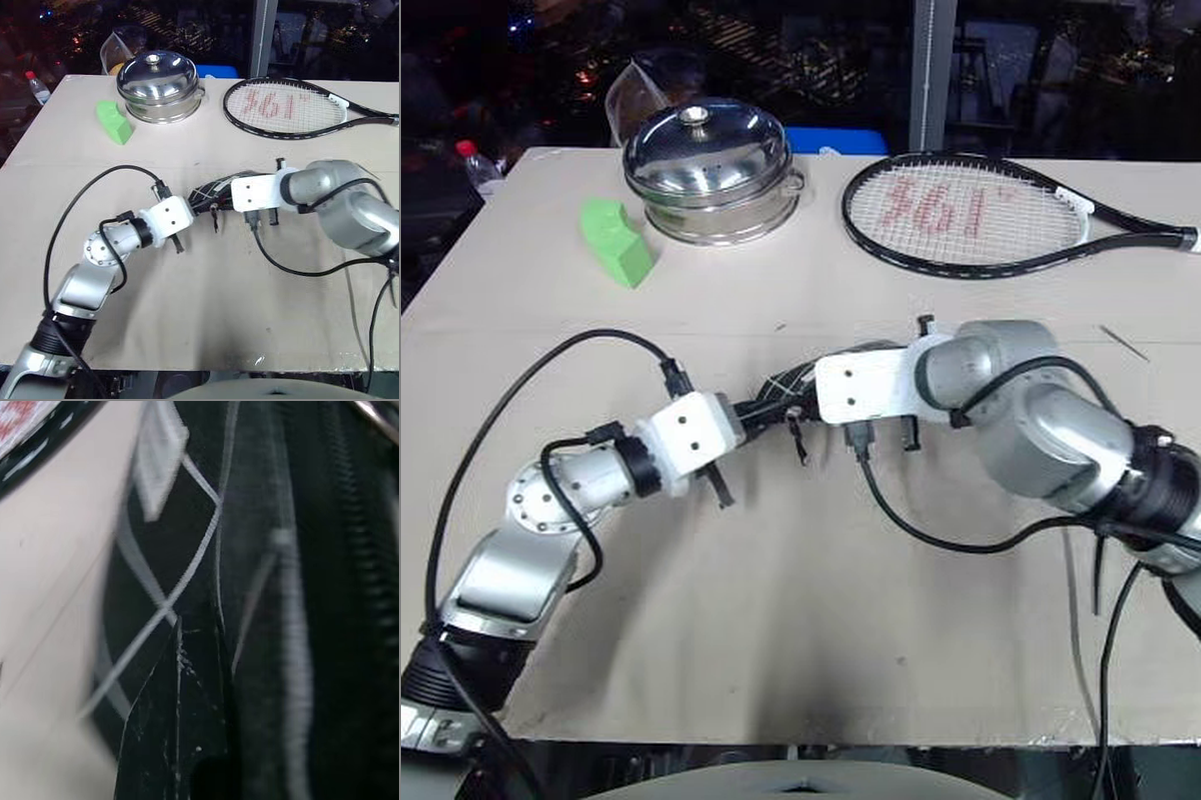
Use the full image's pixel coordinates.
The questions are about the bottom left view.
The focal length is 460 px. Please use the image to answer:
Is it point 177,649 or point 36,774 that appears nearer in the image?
point 177,649

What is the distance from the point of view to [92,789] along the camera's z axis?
15.5cm

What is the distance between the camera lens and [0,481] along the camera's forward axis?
0.330 meters

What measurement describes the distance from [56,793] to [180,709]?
0.395ft

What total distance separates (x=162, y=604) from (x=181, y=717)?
0.202ft

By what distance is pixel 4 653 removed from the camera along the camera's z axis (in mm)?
229

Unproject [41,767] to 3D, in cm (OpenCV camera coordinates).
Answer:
(-6.0, 6.4, 17.3)

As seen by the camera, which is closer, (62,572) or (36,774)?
(36,774)

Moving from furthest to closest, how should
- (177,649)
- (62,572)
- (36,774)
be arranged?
(62,572) → (36,774) → (177,649)

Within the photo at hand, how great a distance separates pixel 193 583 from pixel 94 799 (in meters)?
0.091

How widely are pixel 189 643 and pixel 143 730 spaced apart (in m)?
0.016

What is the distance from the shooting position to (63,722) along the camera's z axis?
181mm

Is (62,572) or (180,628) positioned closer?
(180,628)

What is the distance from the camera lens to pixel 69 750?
170 mm

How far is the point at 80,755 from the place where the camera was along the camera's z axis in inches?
6.54

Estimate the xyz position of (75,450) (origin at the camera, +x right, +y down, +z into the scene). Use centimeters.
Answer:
(-8.9, -10.8, 32.3)

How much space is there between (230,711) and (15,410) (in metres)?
0.415

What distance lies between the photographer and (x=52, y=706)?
18.9 cm

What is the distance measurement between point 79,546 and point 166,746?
0.657ft

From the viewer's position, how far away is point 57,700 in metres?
0.189

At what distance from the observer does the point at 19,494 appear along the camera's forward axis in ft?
1.083

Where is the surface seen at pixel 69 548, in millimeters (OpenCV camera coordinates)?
(-73, -29, 252)

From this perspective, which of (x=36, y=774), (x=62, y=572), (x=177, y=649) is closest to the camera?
(x=177, y=649)
